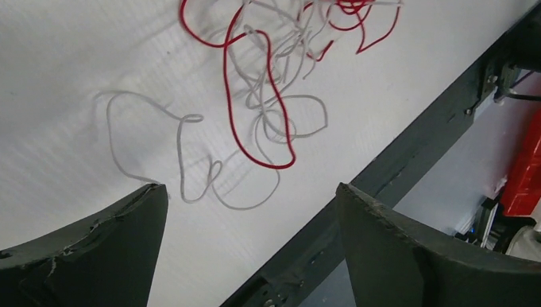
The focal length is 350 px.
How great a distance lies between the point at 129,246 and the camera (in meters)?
0.10

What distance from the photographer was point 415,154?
472 mm

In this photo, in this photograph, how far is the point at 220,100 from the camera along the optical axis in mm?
237

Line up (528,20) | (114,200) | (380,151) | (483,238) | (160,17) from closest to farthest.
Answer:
(160,17) < (114,200) < (380,151) < (528,20) < (483,238)

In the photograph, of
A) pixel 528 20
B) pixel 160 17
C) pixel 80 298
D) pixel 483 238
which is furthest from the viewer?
pixel 483 238

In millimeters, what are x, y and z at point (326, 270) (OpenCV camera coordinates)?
(74, 156, 458)

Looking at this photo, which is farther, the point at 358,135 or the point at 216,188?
the point at 358,135

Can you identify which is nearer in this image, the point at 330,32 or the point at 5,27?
the point at 5,27

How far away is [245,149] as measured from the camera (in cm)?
27.2

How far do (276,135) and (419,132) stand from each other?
250 mm

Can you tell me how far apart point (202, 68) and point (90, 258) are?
0.526ft

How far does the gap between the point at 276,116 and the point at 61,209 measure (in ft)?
0.55

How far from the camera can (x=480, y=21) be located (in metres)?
0.42

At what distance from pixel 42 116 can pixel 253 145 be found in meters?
0.15

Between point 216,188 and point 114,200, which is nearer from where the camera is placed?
point 114,200

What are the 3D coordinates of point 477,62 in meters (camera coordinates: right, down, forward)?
(0.281, -0.124, 0.470)

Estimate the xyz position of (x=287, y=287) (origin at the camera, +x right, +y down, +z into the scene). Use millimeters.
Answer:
(20, 161, 413)

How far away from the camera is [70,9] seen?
159 mm

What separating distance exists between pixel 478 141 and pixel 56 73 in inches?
26.28

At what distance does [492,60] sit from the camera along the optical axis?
488mm

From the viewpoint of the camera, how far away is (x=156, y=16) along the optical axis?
18.7 centimetres

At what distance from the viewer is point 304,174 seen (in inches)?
13.20

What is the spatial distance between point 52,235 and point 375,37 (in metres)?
0.30
